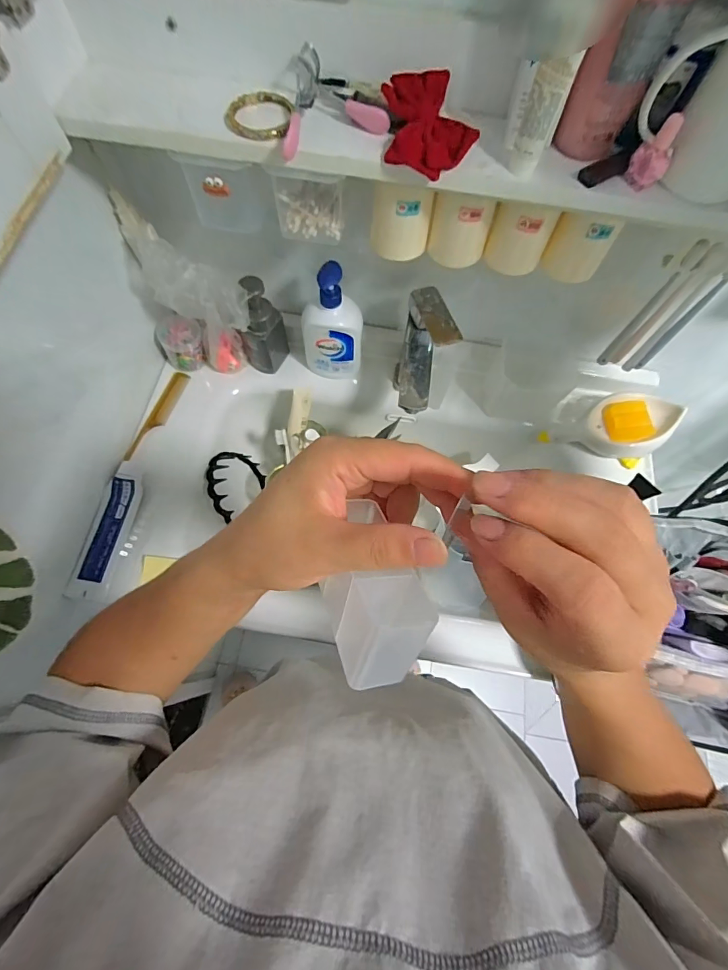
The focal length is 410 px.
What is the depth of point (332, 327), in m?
0.582
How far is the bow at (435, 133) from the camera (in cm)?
35.5
